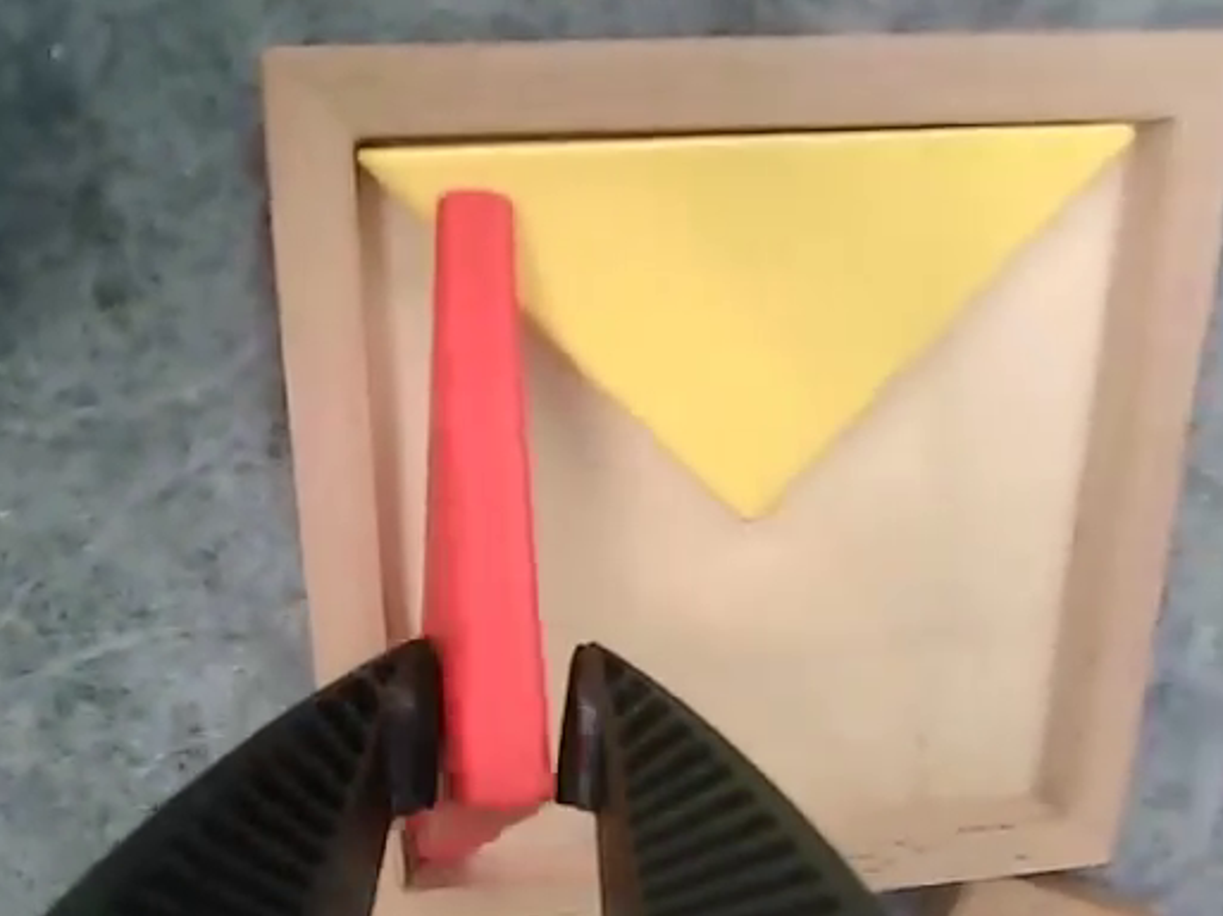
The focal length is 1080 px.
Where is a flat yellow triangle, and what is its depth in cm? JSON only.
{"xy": [764, 268], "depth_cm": 14.3}
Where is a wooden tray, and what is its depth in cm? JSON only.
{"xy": [323, 411], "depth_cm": 13.8}
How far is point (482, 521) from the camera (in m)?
0.116
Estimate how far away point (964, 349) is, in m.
0.156
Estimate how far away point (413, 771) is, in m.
0.110
